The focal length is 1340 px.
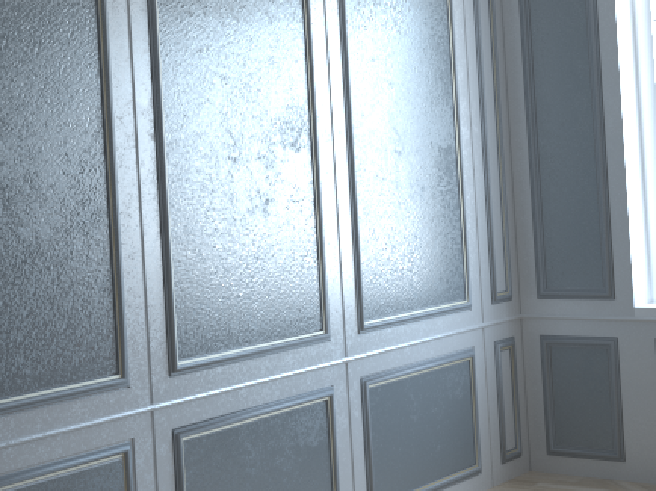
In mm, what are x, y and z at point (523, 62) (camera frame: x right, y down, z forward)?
(822, -777, 5781)

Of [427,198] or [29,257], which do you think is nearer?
[29,257]

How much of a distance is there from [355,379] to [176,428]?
3.19ft

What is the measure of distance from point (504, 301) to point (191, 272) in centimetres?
202

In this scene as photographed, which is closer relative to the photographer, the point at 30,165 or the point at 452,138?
the point at 30,165

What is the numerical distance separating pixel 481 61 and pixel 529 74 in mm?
255

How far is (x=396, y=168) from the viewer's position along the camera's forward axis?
201 inches

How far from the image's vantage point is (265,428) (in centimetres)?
440

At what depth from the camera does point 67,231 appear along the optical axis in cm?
367

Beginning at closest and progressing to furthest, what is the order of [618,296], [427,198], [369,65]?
[369,65] < [427,198] < [618,296]

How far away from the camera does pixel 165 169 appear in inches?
157

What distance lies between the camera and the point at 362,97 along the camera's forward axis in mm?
4910

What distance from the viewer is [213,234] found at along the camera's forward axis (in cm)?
420

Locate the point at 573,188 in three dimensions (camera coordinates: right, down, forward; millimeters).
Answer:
(1007, -242, 5712)

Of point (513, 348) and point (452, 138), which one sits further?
point (513, 348)

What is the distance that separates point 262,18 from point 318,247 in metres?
0.81

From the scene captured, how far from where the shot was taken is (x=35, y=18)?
3576mm

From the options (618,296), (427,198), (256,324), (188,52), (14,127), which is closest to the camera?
(14,127)

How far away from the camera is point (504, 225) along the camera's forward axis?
5.78 m

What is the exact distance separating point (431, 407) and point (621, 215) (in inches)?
44.6

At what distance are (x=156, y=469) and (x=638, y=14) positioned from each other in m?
2.94

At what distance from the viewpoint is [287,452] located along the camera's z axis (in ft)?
14.8

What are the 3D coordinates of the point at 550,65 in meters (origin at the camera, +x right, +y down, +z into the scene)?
(0.92, -0.75, 5.72)
